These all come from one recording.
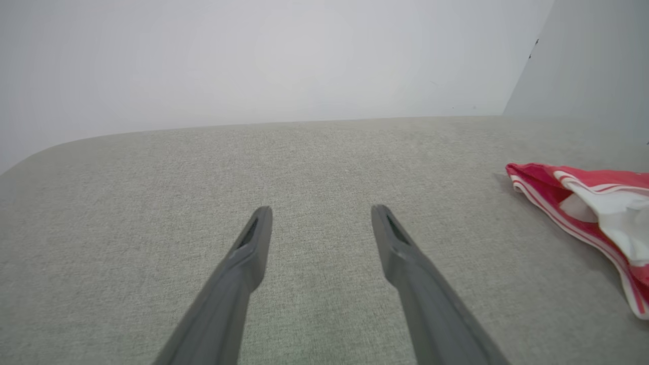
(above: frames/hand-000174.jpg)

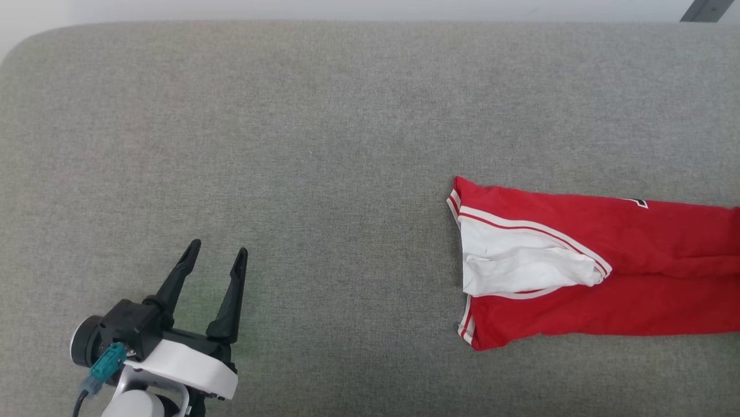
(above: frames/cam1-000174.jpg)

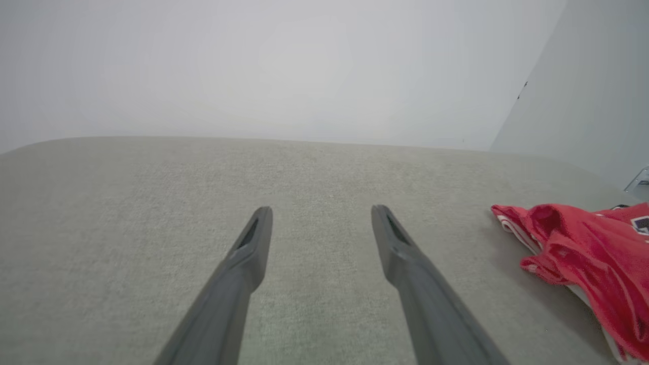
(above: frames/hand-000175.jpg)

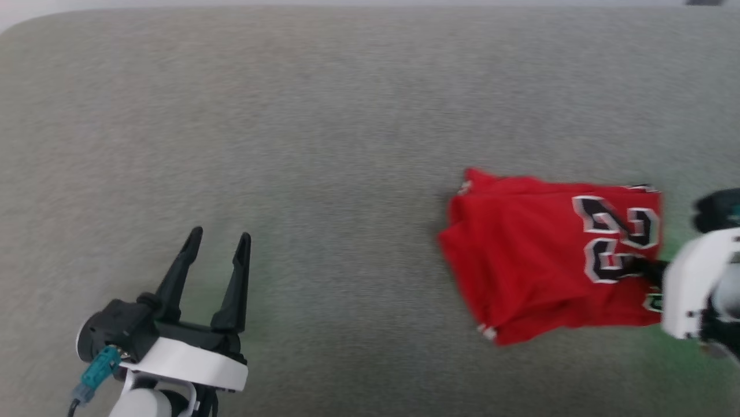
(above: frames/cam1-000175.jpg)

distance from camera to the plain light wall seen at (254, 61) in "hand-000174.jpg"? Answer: 0.486 metres.
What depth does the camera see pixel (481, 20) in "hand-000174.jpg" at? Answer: 0.542 metres.
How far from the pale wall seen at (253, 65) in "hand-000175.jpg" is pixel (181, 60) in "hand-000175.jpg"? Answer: 0.127 metres.
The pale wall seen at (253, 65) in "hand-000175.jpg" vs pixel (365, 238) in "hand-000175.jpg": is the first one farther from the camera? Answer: Yes.
